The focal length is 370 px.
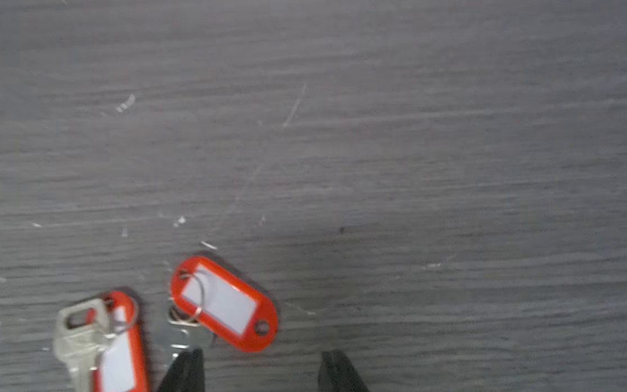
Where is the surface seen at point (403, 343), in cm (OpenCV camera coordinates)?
(3.5, 5.4, 16.2)

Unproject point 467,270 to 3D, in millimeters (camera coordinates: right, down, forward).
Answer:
(65, 29, 175)

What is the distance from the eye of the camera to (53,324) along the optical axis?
5.99 inches

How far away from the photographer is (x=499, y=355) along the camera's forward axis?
16.4cm

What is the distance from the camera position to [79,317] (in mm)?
154

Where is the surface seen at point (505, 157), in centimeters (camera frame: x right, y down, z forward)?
(9.3, -1.9, 19.6)

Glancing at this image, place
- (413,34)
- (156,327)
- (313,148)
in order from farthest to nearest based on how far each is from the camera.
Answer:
(413,34)
(313,148)
(156,327)

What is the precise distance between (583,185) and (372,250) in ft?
0.352

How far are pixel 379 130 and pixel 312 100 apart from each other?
0.038 metres

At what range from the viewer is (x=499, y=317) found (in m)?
0.169

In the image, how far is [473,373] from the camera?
6.32 inches

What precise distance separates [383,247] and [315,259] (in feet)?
0.101

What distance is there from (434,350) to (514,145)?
0.103m

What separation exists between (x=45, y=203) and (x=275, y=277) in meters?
0.116

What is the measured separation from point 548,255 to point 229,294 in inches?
5.49

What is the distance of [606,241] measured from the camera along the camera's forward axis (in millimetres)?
185

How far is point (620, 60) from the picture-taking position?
0.226 meters

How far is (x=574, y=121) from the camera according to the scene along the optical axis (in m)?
0.207

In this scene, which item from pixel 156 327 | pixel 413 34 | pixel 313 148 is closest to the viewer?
pixel 156 327

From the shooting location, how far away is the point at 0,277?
156mm

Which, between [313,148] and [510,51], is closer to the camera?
[313,148]

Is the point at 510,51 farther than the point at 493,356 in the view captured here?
Yes

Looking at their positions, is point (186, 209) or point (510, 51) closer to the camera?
point (186, 209)
